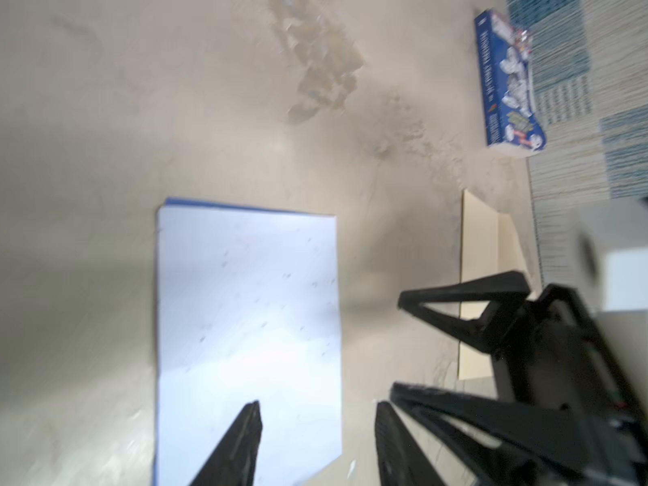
The point at (x=640, y=229) appears at a camera distance of 9.4 cm.
The offset in depth of the point at (x=491, y=185) relative to the point at (x=139, y=241) is 28.2 cm.
In this image, the depth of the point at (x=304, y=73) is roughly 21.5 cm.
Between the point at (x=196, y=59) and the point at (x=98, y=133), the nearer to the camera turns out to be the point at (x=98, y=133).
Relative to the camera, the point at (x=312, y=461) sits at a depth of 19.7 cm.
